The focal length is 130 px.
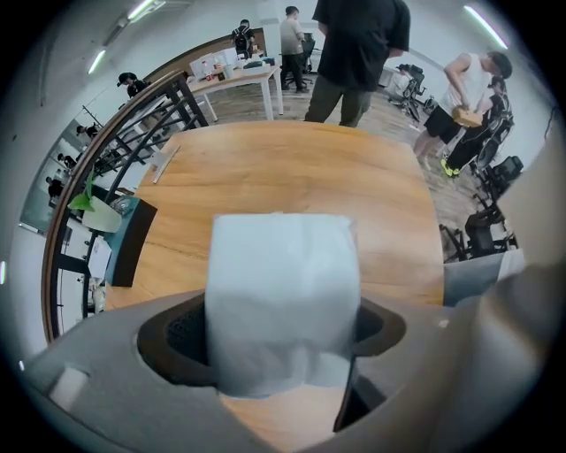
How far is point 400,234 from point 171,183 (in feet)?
2.07

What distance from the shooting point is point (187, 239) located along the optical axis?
0.27m

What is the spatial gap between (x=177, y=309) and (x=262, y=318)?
0.05 metres

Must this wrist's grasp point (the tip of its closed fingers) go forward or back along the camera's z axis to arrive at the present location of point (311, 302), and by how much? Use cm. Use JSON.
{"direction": "back", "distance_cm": 4.1}

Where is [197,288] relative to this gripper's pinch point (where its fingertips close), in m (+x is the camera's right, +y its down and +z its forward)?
(-0.176, 0.078, 0.122)

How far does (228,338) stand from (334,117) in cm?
231.6

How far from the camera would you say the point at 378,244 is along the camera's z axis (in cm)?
23.5

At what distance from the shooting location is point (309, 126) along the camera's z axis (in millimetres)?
372

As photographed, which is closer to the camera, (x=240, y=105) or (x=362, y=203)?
(x=362, y=203)

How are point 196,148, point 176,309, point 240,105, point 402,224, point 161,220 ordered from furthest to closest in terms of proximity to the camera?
1. point 240,105
2. point 196,148
3. point 161,220
4. point 402,224
5. point 176,309

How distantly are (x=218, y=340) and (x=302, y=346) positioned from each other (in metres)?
0.05

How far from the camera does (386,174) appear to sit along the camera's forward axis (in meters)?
0.29

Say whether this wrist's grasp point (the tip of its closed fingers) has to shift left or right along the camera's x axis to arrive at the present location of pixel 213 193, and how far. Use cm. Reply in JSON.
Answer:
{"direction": "left", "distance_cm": 17.3}

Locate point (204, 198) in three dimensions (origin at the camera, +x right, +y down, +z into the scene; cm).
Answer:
(-18.7, -6.4, 30.4)

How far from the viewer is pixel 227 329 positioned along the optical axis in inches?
2.52

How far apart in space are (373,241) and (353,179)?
0.15 metres

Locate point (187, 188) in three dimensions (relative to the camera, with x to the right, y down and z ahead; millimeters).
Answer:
(-260, -102, 324)

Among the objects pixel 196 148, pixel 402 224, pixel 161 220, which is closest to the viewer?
pixel 402 224

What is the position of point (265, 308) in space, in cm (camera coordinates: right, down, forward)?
(-0.8, 4.7, 6.8)

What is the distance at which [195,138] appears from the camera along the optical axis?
1.353 feet

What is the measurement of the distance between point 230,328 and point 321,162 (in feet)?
1.18

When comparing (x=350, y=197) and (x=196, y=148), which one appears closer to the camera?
(x=350, y=197)

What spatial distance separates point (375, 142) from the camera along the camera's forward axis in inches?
13.12

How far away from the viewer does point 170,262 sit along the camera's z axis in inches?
10.00

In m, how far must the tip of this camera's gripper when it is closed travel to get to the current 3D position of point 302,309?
0.04

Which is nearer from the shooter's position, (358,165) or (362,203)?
(362,203)

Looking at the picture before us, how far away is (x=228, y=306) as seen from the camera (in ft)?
0.23
